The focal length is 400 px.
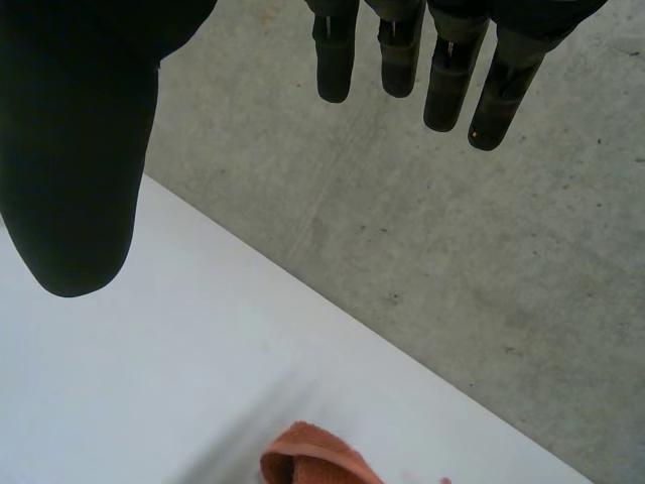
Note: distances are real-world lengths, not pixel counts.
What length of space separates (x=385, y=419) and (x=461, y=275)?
0.267 metres

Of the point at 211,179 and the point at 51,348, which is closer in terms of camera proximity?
the point at 51,348

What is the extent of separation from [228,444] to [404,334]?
0.400 metres

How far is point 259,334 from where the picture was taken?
0.552 m

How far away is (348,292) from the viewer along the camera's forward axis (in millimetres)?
740

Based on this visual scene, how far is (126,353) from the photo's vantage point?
414 millimetres

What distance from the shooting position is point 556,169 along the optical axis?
595mm

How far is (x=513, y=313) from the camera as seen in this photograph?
639mm

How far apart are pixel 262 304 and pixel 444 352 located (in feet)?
1.072

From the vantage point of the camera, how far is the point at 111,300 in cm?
46.4

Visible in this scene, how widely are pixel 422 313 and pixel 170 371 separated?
0.433 meters

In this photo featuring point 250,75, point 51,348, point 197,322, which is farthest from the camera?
point 250,75

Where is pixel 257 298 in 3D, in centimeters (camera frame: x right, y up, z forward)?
(-9.7, -9.5, 62.6)

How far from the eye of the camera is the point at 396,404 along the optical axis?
574mm

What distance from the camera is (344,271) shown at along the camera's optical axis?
2.424 feet

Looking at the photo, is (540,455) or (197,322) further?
(540,455)

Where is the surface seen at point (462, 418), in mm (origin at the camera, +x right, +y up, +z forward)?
(222, -279, 611)

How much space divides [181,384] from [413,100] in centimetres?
54.7

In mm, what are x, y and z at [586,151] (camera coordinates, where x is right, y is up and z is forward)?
(394, 128, 579)

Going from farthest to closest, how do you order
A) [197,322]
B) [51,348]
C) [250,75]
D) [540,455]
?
[250,75] > [540,455] > [197,322] > [51,348]

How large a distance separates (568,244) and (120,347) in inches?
24.68

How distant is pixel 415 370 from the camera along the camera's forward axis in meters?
0.671

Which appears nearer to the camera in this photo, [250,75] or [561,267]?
[561,267]
